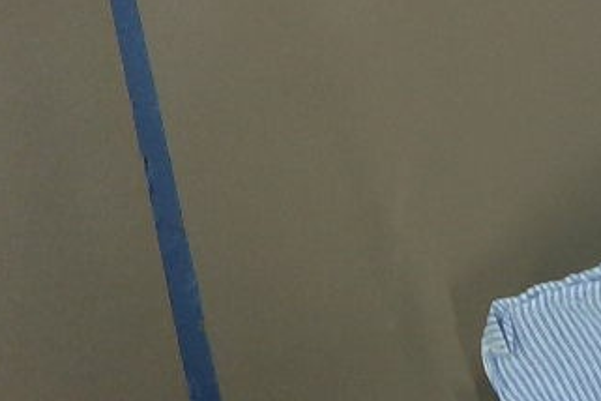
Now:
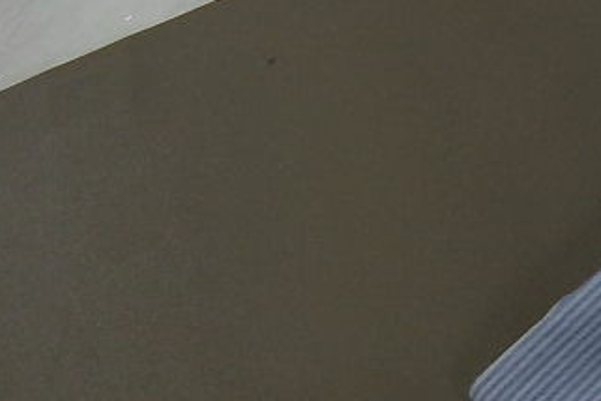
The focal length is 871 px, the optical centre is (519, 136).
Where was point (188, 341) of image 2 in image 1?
out of view
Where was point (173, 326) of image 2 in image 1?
out of view
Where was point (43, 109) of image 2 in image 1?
out of view
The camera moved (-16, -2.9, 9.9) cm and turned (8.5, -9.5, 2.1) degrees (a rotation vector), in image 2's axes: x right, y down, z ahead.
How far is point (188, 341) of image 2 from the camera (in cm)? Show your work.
Match in image 1: out of view, so can't triangulate
Estimated depth ≈ 28.9 cm
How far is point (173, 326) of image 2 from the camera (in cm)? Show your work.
Match in image 1: out of view, so can't triangulate
Estimated depth ≈ 29.3 cm
